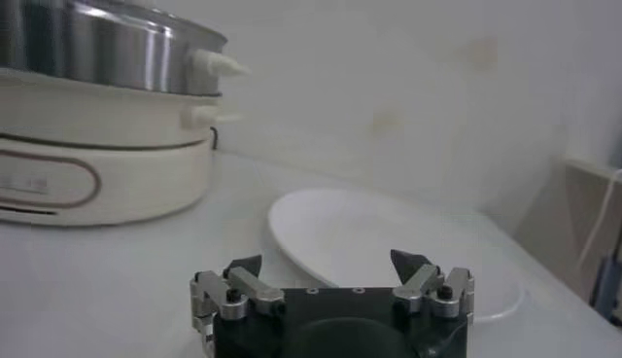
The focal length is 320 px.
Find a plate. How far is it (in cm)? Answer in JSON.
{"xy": [337, 229], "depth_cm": 45.4}
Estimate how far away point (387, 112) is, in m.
0.685
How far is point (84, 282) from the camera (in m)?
0.267
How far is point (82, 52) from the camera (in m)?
0.281
